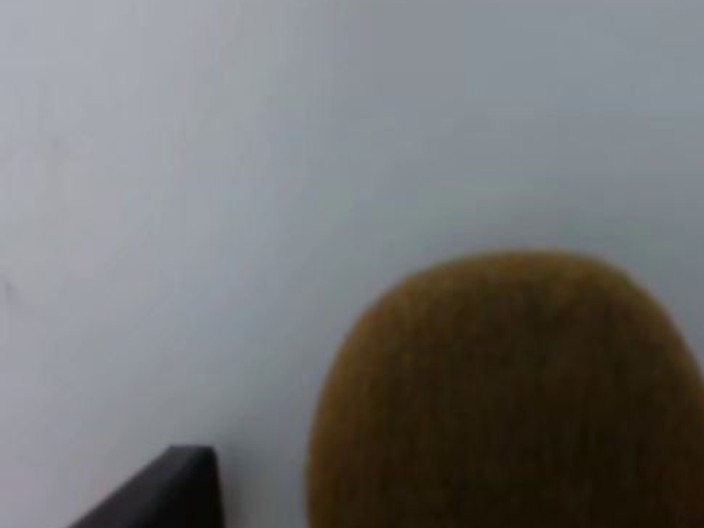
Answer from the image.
Prompt: Do you know how far the fingertips are from the kiwi at 508,405?
Response: 1 inch.

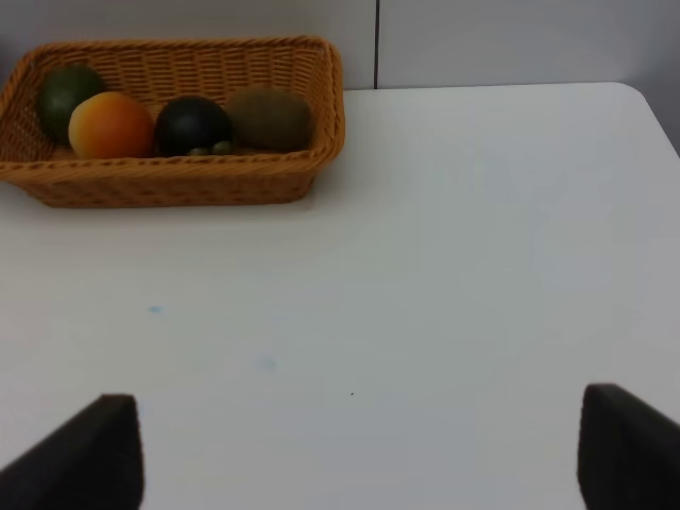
Prompt: Do you know how far the fingertips are from the orange basket at 170,175?
A: 30 inches
B: 16 inches
Response: B

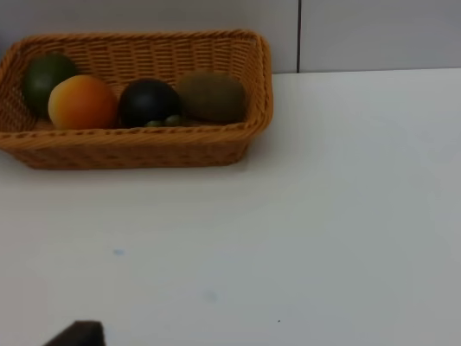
Prompt: Do you know how far the fingertips are from the light basket at 131,149?
A: 8 inches
B: 17 inches
C: 4 inches
D: 34 inches
Response: B

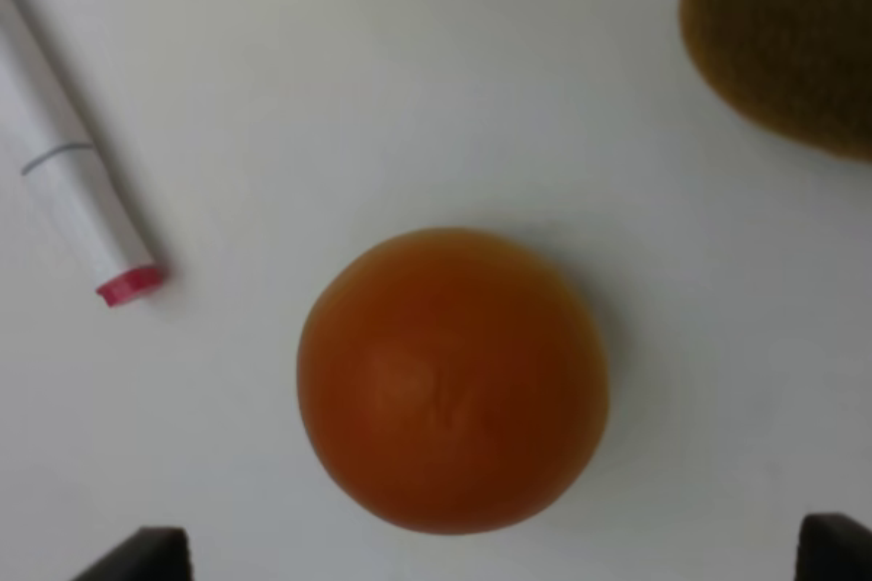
Prompt: Do you know how far the fingertips are from the orange-red fruit at 452,379?
A: 2 inches
B: 6 inches
C: 3 inches
Response: A

